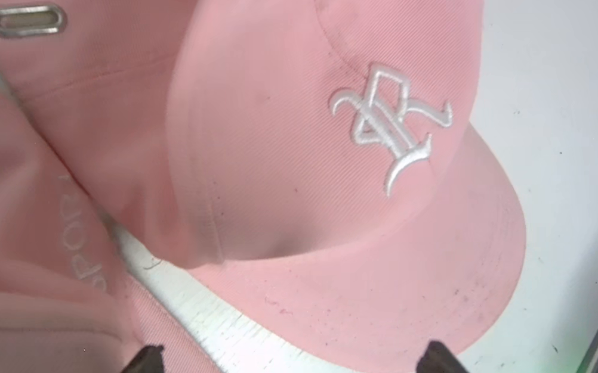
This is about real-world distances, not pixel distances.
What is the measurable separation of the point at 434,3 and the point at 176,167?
0.106 meters

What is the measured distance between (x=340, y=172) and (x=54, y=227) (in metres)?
0.087

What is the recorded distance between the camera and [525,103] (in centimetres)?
28.2

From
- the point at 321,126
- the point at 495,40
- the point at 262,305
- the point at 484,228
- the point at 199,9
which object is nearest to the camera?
the point at 199,9

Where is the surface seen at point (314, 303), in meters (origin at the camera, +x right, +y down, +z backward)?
(0.007, 0.048, -0.187)

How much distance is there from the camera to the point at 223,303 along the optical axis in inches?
7.26

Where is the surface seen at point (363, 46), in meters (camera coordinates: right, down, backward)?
(0.021, -0.043, -0.128)

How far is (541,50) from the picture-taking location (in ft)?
0.960

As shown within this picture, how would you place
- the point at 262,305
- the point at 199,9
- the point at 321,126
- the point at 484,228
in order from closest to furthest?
the point at 199,9 < the point at 321,126 < the point at 262,305 < the point at 484,228

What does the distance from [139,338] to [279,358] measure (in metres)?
0.067

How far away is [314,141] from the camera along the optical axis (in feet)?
0.411

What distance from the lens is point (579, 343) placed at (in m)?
0.299

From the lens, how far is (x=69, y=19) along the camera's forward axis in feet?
0.495

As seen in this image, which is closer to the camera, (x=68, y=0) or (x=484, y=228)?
(x=68, y=0)

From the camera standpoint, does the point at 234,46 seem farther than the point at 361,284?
No

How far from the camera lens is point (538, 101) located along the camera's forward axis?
289 millimetres

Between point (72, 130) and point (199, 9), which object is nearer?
point (199, 9)

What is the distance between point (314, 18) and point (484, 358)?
22.8 cm

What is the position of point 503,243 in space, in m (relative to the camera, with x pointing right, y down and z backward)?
(0.109, 0.027, -0.220)

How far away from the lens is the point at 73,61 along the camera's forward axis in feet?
0.490

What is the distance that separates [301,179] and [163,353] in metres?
0.089

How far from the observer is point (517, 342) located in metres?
0.270

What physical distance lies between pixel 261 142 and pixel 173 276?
8.5 centimetres
